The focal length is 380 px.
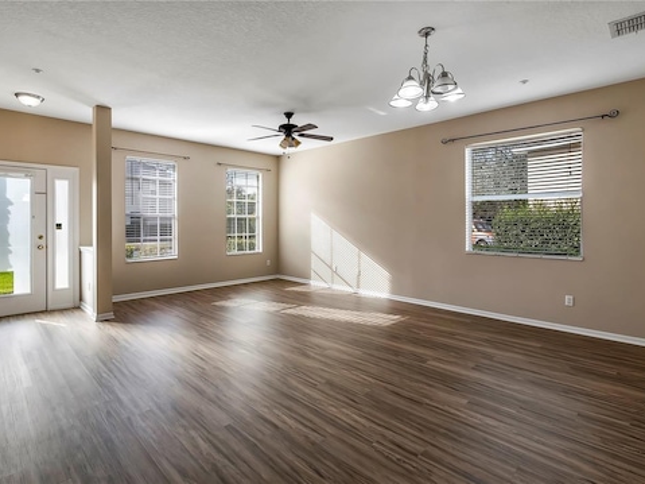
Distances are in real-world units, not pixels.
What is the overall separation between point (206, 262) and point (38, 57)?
4.39 m

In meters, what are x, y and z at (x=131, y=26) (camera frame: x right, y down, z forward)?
(-1.48, -1.66, 2.87)

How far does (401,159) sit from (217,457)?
5.21 metres

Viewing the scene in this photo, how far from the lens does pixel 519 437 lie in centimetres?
239

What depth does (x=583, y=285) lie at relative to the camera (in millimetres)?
4593

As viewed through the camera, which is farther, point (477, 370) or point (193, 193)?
point (193, 193)

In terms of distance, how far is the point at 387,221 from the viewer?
6.50m

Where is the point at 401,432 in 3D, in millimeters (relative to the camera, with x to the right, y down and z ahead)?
(480, 1164, 2391)

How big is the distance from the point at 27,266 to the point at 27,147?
1617mm

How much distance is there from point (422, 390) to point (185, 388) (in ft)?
5.98

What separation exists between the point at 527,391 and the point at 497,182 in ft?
10.1

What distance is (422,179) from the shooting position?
6014 mm

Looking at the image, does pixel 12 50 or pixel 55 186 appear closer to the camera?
pixel 12 50

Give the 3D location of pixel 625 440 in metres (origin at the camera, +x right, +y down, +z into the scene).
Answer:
(1.79, 1.17, 2.40)

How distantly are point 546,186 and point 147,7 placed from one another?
466 cm

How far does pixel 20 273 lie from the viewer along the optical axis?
195 inches

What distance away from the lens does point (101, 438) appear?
2.20 meters

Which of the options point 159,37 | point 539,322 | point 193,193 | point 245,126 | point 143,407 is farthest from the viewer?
point 193,193

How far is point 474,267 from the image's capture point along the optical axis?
547cm

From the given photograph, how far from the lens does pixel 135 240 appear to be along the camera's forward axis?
6232 millimetres

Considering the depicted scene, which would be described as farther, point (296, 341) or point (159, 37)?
point (296, 341)

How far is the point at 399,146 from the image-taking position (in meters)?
6.29

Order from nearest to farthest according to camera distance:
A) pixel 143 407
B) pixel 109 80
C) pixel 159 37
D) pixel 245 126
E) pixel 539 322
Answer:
1. pixel 143 407
2. pixel 159 37
3. pixel 109 80
4. pixel 539 322
5. pixel 245 126
